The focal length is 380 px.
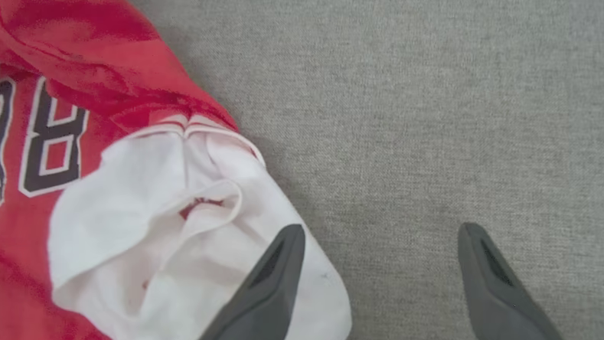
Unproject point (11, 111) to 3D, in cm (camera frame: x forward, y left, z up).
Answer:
(21.1, 14.0, 2.8)

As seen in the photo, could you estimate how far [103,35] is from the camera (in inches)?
6.87

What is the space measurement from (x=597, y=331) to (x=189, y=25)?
0.24 meters

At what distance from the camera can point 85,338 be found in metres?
0.16

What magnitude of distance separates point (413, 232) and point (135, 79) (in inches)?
5.08

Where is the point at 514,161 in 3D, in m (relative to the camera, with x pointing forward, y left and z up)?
(0.147, -0.089, 0.004)

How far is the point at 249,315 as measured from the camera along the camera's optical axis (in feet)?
0.25

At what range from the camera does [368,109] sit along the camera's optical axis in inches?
6.86

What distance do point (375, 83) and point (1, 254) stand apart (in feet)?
0.62

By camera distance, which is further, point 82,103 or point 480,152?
point 82,103

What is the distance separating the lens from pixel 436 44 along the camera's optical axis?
0.18m

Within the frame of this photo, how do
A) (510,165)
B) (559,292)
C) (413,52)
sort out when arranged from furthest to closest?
1. (413,52)
2. (510,165)
3. (559,292)

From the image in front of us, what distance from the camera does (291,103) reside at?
186 millimetres

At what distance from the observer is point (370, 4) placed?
0.20 meters

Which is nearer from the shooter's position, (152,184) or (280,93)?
(152,184)

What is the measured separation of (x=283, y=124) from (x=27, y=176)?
0.400 feet

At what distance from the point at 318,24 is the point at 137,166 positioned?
0.11m

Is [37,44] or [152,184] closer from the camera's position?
[152,184]

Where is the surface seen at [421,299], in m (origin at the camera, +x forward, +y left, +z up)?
(0.138, -0.046, -0.050)

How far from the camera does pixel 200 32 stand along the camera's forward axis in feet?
0.72

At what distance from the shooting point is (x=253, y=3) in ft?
0.72

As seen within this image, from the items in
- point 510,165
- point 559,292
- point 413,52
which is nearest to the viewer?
point 559,292

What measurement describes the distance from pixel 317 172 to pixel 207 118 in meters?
0.05
